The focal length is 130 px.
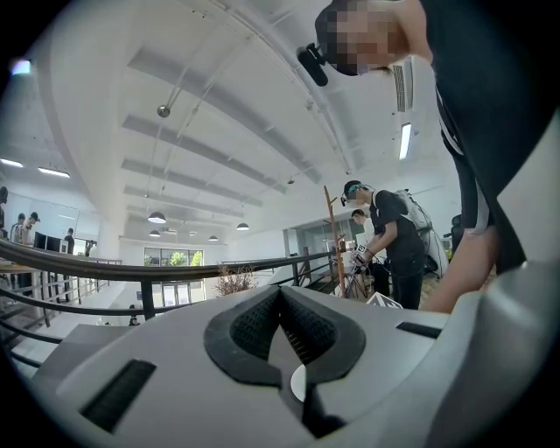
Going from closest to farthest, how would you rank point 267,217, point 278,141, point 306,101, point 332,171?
1. point 306,101
2. point 278,141
3. point 332,171
4. point 267,217

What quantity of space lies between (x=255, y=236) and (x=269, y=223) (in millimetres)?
922

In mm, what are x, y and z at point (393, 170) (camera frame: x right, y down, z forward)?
(3538, -1627, 3203)

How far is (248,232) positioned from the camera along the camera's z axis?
629.2cm

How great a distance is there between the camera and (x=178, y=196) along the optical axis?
4.498m

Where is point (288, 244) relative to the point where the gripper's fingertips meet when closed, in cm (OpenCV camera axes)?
(34.7, 87.7, 530.7)

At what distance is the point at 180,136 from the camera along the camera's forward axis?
7.675ft

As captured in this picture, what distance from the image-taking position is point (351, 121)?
2.217 m

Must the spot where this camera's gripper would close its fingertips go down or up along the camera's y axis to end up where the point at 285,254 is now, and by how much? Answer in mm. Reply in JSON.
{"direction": "down", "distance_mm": 1208}

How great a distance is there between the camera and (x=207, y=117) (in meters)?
2.061

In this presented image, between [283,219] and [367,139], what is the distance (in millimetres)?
4008

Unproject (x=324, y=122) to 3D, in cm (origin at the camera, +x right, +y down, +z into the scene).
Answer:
(85.1, -190.8, 210.7)

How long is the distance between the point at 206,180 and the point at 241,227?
2166 millimetres

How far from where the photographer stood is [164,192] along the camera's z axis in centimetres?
399.4

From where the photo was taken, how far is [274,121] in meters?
2.327

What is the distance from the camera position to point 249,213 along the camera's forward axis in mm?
6463

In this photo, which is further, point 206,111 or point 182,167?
point 182,167

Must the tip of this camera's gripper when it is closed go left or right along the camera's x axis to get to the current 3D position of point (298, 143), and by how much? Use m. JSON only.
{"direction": "right", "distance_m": 0.466}

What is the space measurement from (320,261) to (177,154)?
19.752 feet

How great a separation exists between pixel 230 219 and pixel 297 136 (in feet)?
17.983

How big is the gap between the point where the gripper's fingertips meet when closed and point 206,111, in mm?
2922

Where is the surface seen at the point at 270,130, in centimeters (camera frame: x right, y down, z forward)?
(-19.7, -202.2, 256.6)

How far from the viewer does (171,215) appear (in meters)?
5.182

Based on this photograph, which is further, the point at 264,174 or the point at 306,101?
the point at 264,174

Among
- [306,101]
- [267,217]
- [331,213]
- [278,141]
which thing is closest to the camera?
[331,213]

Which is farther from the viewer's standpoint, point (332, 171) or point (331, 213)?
point (332, 171)

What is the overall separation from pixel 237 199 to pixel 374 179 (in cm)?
509.0
